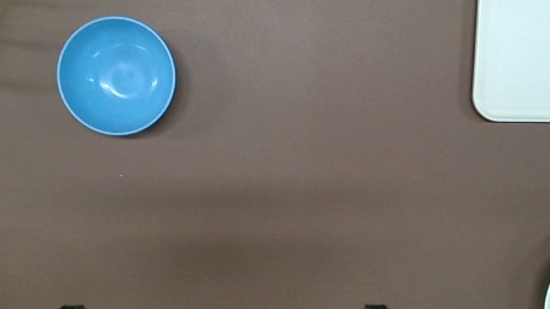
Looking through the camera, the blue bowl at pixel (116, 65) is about 56.6 centimeters away.
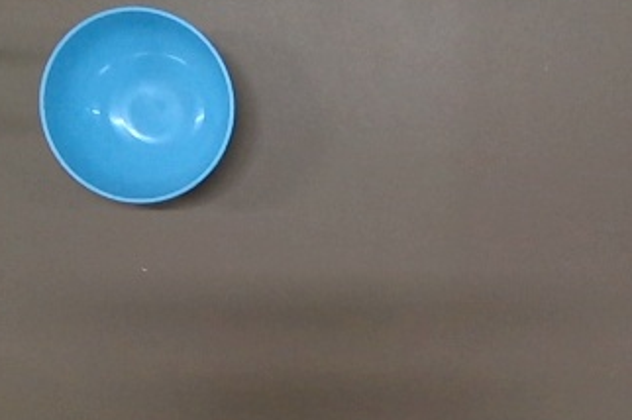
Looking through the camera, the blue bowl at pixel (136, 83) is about 55.8 centimeters away.
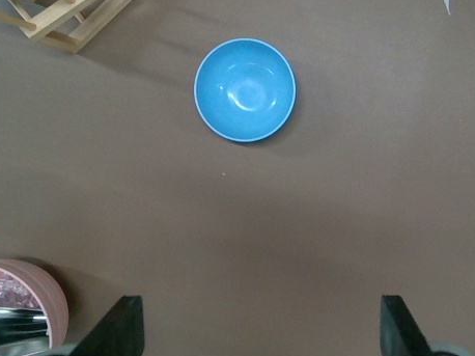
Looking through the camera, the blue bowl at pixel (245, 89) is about 56.5 centimeters away.
